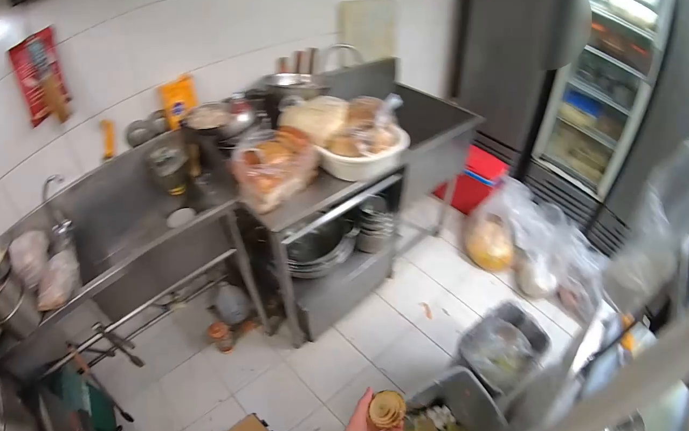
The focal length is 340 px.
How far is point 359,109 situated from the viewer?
41.31 inches

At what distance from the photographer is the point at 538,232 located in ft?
5.680

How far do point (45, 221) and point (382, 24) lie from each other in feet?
5.511

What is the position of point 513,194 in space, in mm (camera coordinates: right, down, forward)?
(994, -147, 1797)

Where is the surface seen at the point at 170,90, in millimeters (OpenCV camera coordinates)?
(-624, -476, 1044)

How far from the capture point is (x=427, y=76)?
1856 mm

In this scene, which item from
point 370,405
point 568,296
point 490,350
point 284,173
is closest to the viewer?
point 370,405

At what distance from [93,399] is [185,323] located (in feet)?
2.190

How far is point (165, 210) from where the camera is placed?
1.139m

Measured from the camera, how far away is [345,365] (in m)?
1.411

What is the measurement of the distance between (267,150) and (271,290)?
694mm

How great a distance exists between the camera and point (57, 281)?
0.665m

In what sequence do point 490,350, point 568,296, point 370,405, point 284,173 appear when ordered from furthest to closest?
point 568,296 → point 490,350 → point 284,173 → point 370,405

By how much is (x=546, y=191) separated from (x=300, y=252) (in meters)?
1.560

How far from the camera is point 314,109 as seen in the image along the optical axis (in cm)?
106.9

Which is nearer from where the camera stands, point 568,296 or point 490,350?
point 490,350

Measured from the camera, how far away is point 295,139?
99.2 centimetres

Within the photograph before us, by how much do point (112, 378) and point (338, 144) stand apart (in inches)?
64.78

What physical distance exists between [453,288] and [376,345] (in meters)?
0.599

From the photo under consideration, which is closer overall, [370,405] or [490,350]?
[370,405]

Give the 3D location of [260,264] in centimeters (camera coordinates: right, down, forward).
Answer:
(-36.5, 20.9, 140.7)

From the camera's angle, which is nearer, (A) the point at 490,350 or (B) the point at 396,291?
(A) the point at 490,350

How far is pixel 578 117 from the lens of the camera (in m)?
1.633
